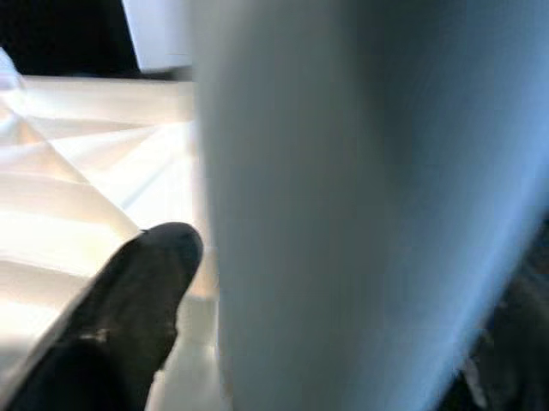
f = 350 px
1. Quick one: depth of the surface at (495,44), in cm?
5.7 centimeters
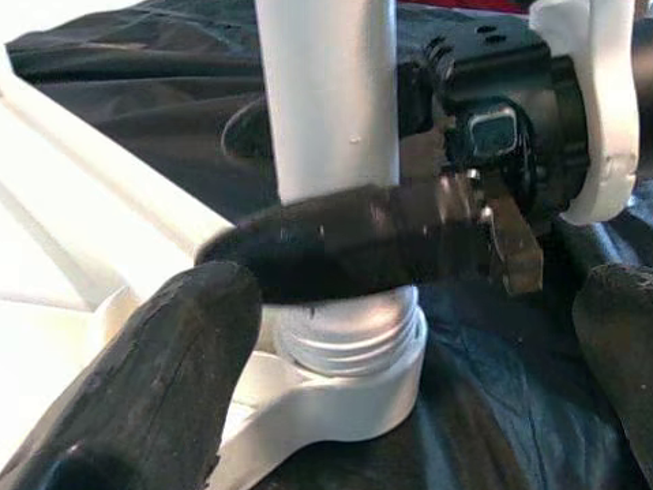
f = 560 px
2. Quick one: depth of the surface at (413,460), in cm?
17.7 centimeters
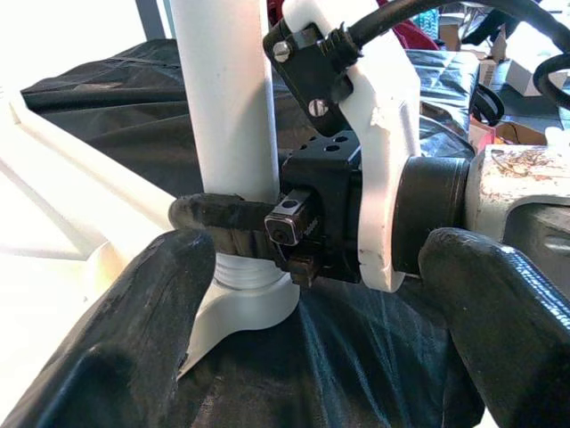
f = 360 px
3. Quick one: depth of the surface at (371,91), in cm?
10.7 centimeters
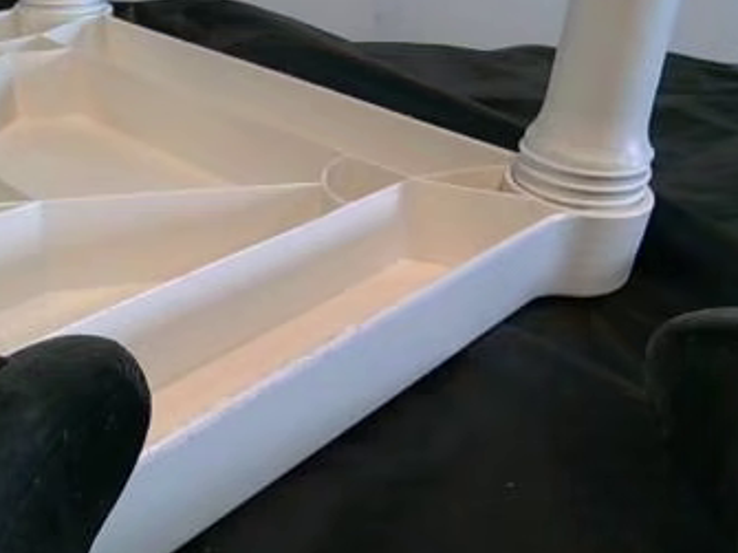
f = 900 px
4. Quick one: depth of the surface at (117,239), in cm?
25.4 centimeters
